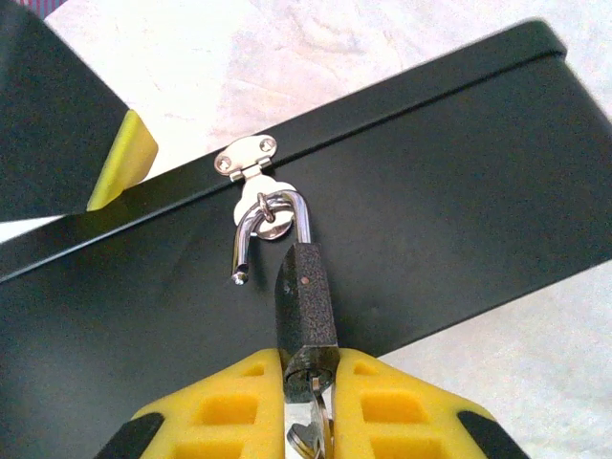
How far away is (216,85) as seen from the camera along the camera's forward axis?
37.1 cm

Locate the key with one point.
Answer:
(308,435)

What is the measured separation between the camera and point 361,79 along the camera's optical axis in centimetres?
34.7

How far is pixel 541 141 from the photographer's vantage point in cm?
12.3

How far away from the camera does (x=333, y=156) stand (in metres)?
0.130

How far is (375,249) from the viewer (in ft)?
0.393

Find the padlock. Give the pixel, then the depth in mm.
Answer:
(306, 306), 86 mm

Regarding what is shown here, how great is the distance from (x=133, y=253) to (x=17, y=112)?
5.3 centimetres

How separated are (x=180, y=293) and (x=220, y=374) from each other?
0.051 metres

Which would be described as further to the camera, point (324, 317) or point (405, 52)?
point (405, 52)

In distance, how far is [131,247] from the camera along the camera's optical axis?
0.129 meters

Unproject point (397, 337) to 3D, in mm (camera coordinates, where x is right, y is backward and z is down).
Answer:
(29, -112, 32)

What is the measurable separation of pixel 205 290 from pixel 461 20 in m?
0.362

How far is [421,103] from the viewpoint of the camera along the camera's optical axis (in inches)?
5.15

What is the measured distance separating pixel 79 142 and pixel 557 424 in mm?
310

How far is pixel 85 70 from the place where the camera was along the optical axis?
103 millimetres

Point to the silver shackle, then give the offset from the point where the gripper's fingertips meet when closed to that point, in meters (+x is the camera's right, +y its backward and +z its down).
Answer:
[277, 206], offset (-0.009, -0.030, -0.043)

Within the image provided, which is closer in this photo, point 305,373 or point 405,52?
point 305,373

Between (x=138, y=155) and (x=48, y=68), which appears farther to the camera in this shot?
(x=138, y=155)

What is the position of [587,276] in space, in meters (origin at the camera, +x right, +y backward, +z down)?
(0.206, -0.268, 0.033)
